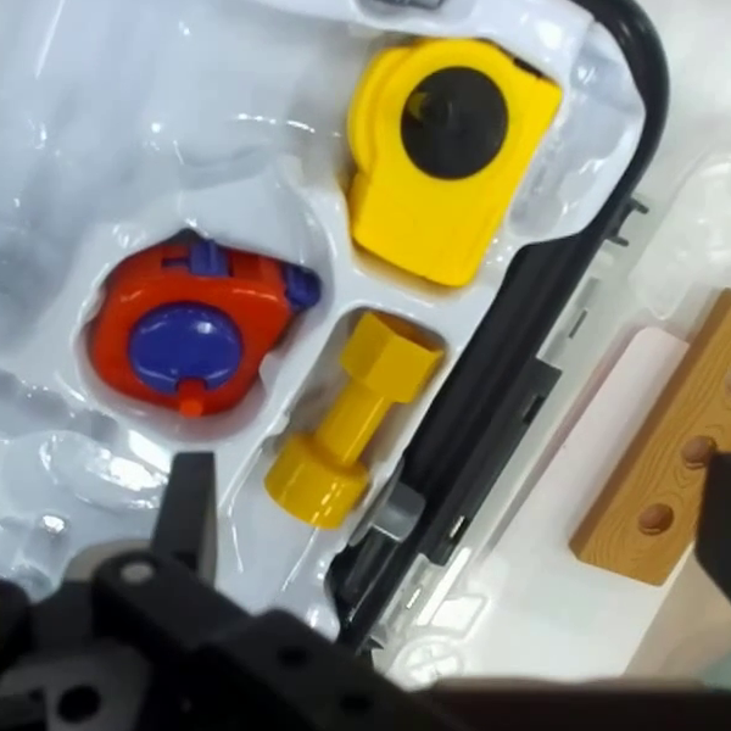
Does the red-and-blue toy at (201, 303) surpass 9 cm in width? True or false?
false

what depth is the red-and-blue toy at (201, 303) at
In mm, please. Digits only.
261

